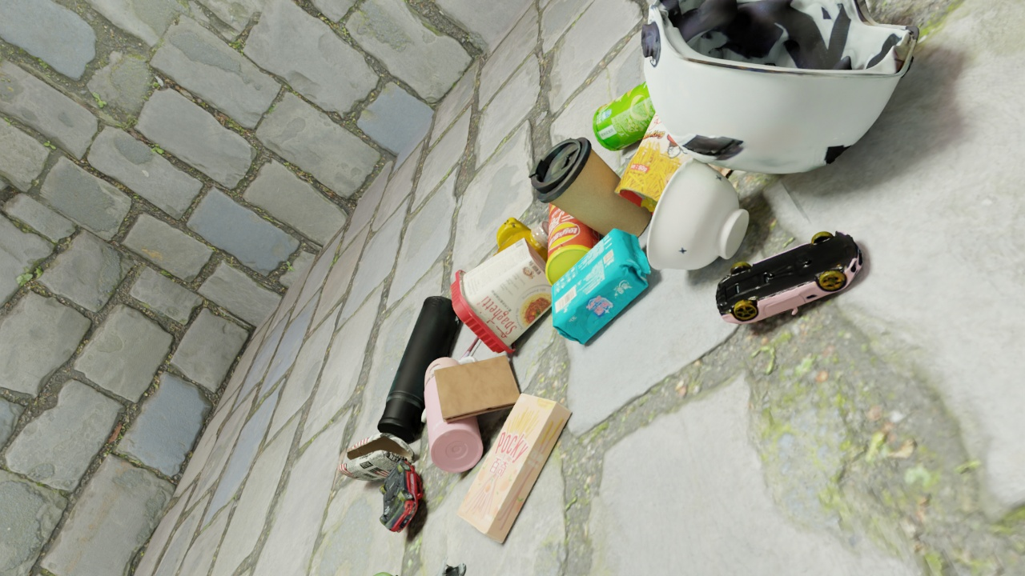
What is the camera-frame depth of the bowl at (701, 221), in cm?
71.4
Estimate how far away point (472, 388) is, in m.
0.93
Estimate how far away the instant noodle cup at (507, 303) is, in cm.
99.8
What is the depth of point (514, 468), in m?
0.79
